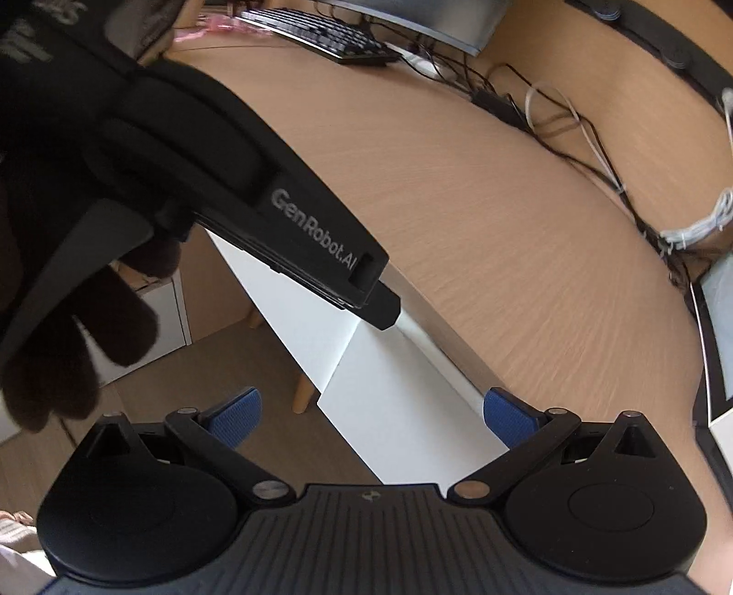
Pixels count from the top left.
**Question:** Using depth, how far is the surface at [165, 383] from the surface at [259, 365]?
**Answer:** about 12.7in

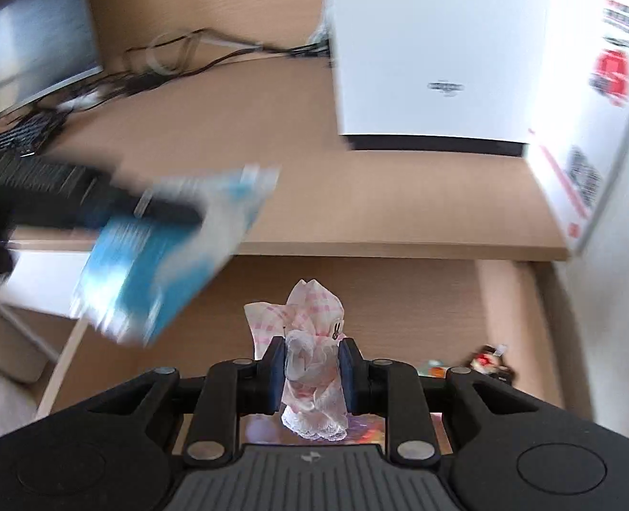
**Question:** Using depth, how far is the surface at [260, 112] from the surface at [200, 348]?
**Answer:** about 13.3in

